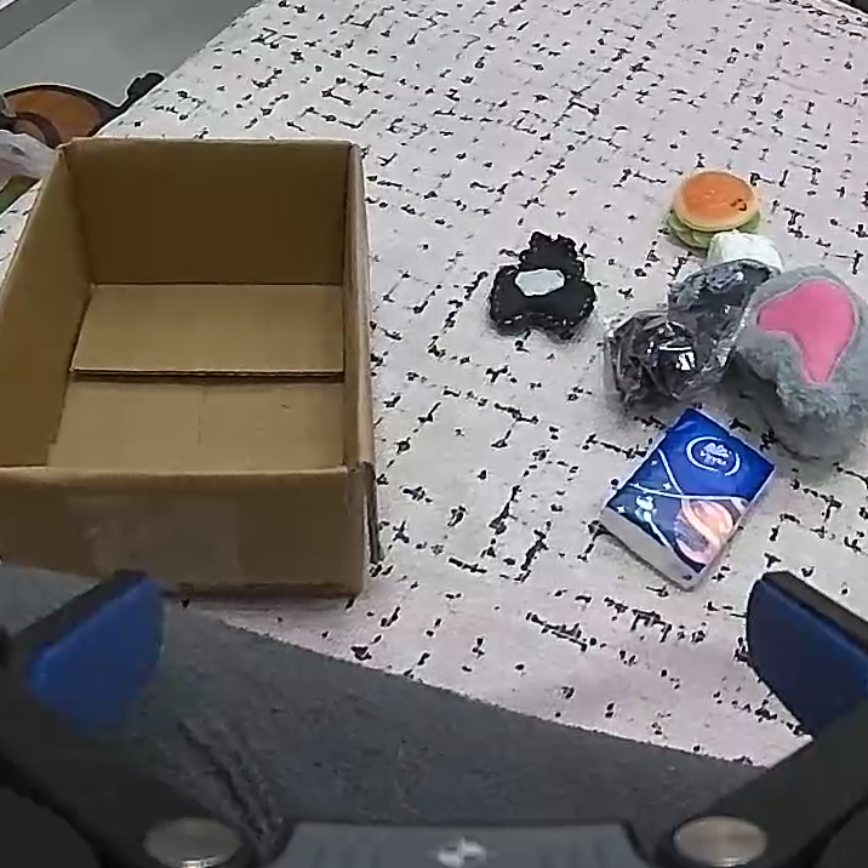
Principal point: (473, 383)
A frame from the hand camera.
Where is the blue tissue pack located with respect to the camera? Answer as x, y, z in inches, with axes x right, y down, z forward.
Answer:
[4.1, 2.3, 15.4]
Give the burger-shaped squishy's coordinates in the camera frame, in inches, with axes x right, y down, z forward.
Answer:
[6.1, -3.8, 20.5]
